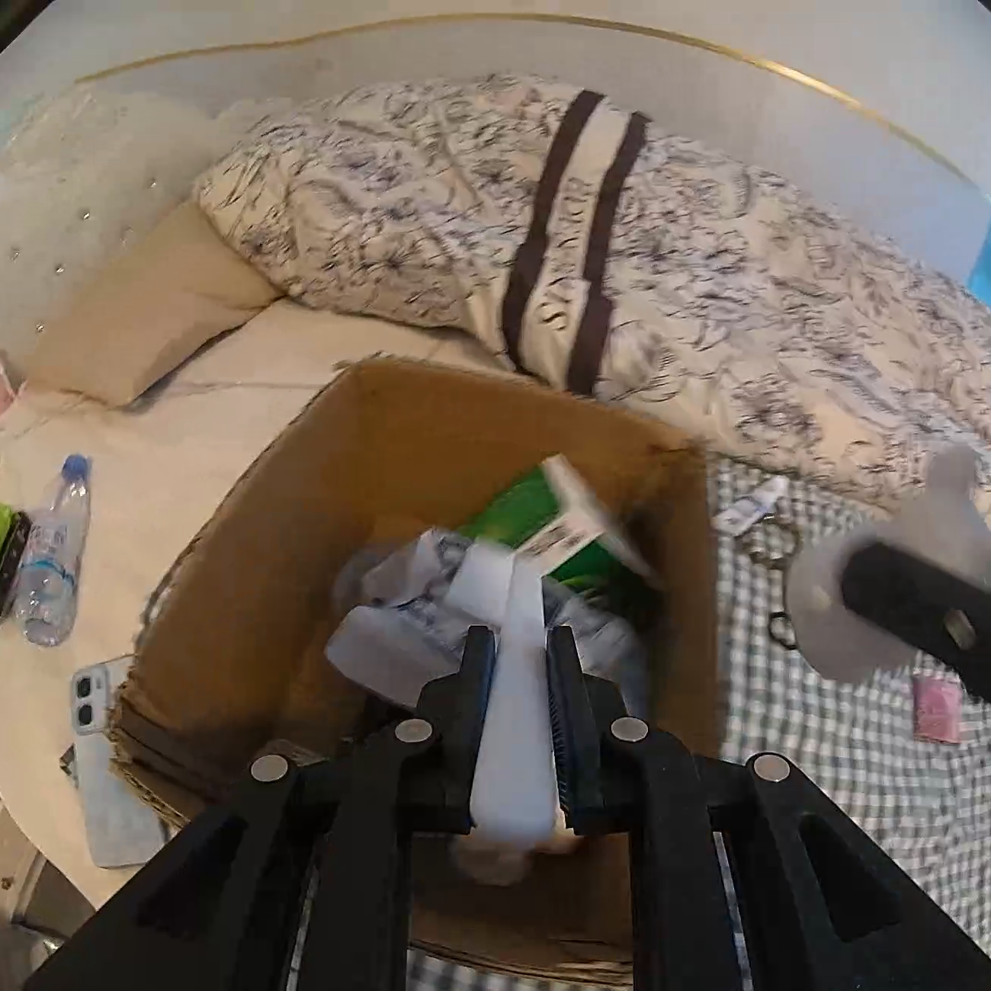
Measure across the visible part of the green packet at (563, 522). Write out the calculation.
True size ≈ 10.0 cm
Edge pixels: (504, 490), (652, 571)
Apparent size = √((652 - 504)² + (571 - 490)²) = 169 px
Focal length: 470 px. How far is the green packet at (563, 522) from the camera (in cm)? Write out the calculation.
Depth = focal length · true size / apparent size = 470 · 10.0 / 169 = 27.8 cm
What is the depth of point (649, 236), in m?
0.56
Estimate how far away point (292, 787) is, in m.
0.06
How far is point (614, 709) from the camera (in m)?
0.09
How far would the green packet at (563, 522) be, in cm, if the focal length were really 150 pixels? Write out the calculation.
Depth = focal length · true size / apparent size = 150 · 10.0 / 169 = 8.9 cm
